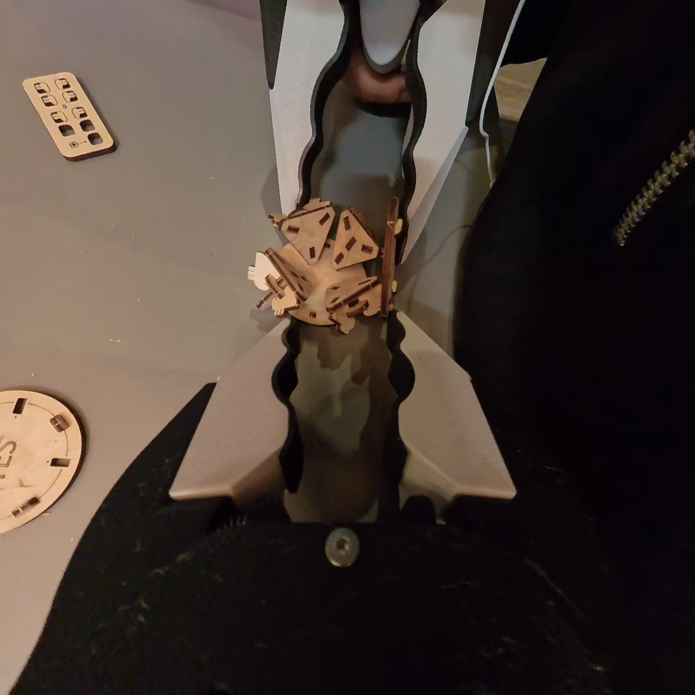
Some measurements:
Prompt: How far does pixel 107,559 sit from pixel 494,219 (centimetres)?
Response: I get 20.2 cm.

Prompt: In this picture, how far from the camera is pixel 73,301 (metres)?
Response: Its depth is about 0.135 m.

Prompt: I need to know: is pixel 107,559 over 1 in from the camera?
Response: Yes.

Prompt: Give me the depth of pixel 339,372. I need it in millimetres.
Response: Around 154 mm.

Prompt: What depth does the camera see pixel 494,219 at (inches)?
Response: Estimated at 6.5 in.

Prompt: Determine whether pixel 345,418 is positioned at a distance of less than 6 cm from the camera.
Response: No.

